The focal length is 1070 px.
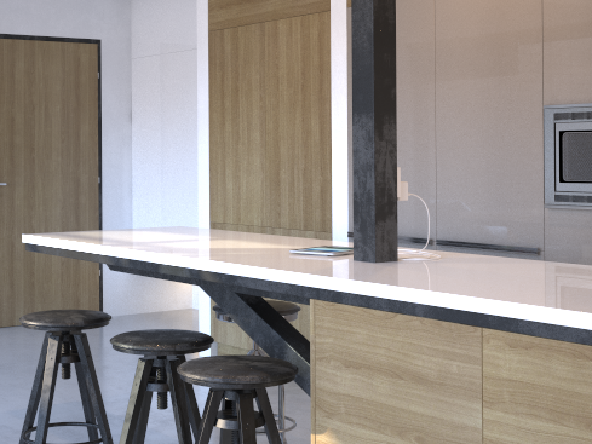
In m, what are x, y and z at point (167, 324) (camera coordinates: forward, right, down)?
(7.84, -0.94, 0.75)

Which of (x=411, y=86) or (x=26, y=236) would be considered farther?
(x=411, y=86)

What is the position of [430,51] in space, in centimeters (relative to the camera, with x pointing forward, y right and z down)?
(507, 62, -80)

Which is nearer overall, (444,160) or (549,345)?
(549,345)

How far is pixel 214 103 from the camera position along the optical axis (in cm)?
643

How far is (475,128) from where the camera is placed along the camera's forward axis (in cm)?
489

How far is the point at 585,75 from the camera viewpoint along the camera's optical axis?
4439mm

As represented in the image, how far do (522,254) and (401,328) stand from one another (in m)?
2.04

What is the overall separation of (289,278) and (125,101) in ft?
17.5

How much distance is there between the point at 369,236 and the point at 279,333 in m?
0.60

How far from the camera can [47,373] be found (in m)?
4.03

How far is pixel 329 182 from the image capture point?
18.6 feet

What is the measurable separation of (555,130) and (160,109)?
395cm

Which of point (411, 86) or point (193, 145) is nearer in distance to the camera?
point (411, 86)

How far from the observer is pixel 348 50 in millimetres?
5502

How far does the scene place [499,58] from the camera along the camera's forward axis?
188 inches

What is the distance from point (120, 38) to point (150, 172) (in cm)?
108

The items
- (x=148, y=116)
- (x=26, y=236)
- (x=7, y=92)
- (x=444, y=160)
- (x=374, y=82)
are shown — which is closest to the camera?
(x=374, y=82)

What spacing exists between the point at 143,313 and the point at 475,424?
5.94 m

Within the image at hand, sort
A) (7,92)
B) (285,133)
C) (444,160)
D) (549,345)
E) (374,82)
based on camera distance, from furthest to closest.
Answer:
1. (7,92)
2. (285,133)
3. (444,160)
4. (374,82)
5. (549,345)

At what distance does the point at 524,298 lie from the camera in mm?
2597

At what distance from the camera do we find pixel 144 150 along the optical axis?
319 inches

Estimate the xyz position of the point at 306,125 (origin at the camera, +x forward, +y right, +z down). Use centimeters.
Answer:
(578, 6, -52)
